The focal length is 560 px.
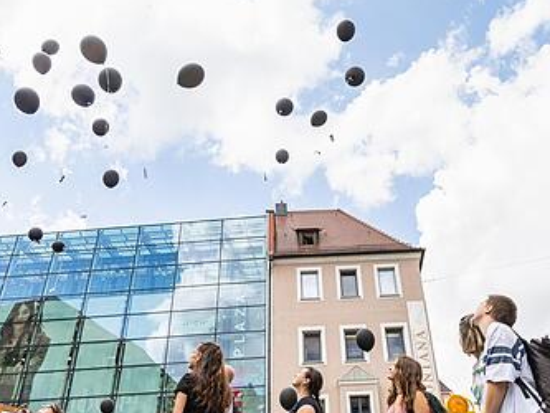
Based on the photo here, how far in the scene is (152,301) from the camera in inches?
1060

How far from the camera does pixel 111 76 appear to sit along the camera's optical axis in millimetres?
8714

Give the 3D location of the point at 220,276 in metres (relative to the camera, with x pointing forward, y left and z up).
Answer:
(27.43, 2.56, -3.37)

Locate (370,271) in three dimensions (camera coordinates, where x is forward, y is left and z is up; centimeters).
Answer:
(2681, -468, -313)

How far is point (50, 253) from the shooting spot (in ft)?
97.6

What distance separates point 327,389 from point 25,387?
43.3ft

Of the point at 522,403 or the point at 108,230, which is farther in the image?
the point at 108,230

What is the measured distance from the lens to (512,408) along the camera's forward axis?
10.0 ft

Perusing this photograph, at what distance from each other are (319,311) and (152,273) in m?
8.45

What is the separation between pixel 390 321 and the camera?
25.1 metres

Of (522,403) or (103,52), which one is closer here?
(522,403)

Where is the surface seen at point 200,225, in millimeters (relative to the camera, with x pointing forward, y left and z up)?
(29801, 3819, -970)

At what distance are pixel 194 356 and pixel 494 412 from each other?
6.52 ft

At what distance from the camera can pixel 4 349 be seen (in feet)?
88.2

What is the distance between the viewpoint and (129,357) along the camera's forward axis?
25.3m

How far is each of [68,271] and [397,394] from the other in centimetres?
2696

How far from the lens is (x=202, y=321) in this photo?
25889mm

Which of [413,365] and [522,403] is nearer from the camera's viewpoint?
[522,403]

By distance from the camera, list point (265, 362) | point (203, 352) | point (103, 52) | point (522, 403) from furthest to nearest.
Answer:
point (265, 362), point (103, 52), point (203, 352), point (522, 403)

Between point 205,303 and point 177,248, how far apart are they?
148 inches

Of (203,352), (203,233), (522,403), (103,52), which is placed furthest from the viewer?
(203,233)

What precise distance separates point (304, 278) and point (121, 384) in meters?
9.32

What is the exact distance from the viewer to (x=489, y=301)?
342cm
